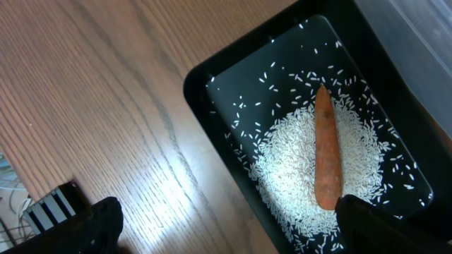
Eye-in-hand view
Gripper's leading side when heading for the carrot at (328, 170), camera view: left or right? right
If the carrot at (328, 170) were pushed sideways toward the image's middle, would it go left or right? left
